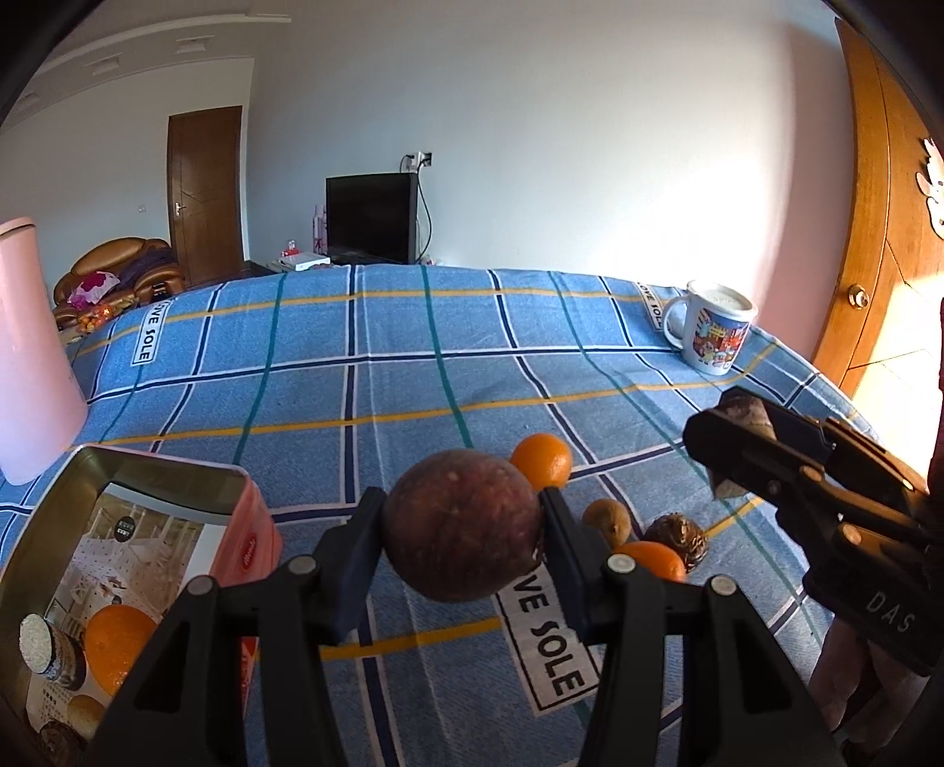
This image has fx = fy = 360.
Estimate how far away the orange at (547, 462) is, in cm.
20.4
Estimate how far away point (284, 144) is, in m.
2.199
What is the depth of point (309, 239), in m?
2.391
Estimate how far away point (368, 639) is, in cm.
12.5
